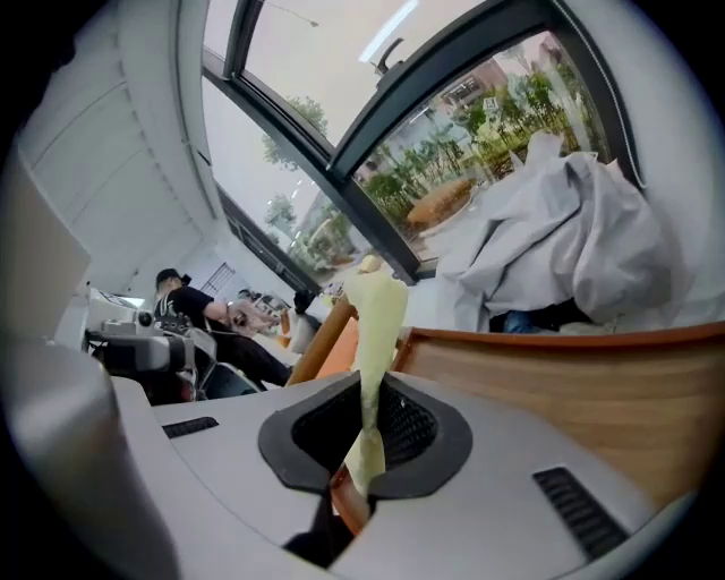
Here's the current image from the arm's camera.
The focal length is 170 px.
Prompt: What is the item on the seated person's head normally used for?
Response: It is worn to cover the head and shade the face from the sun.

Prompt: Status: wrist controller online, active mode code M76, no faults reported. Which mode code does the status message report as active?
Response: M76

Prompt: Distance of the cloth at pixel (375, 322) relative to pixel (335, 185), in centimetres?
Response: 74.4cm

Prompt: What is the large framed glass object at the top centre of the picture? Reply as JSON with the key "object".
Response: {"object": "window"}

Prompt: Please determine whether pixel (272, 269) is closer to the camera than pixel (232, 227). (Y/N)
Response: N

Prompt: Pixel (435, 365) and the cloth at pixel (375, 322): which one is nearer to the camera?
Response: the cloth at pixel (375, 322)

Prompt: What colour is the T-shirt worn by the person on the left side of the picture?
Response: Black

